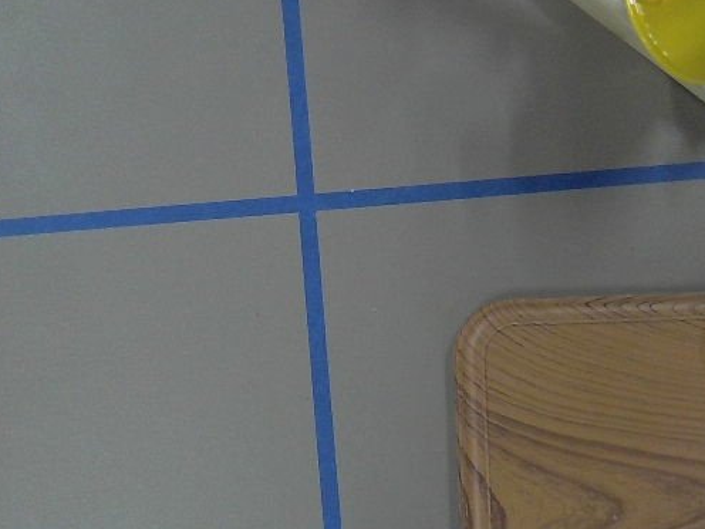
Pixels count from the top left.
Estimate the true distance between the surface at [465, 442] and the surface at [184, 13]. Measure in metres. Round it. ~0.30 m
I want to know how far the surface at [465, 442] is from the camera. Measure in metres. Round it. ~0.36 m
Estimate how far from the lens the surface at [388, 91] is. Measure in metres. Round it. ~0.39 m
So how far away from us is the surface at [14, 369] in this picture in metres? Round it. ~0.38 m
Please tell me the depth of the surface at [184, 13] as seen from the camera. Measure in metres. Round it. ~0.39 m
